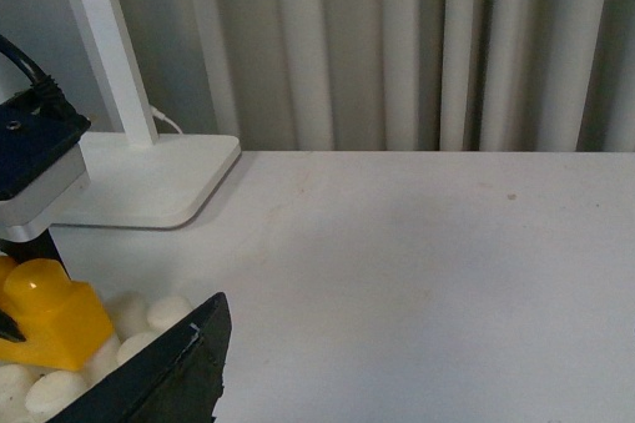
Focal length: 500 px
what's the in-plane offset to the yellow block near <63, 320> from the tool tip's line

6.7in left and 4.4in down to line up with the yellow block near <63, 320>.

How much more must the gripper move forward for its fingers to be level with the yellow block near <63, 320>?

Around 4.3in to go.

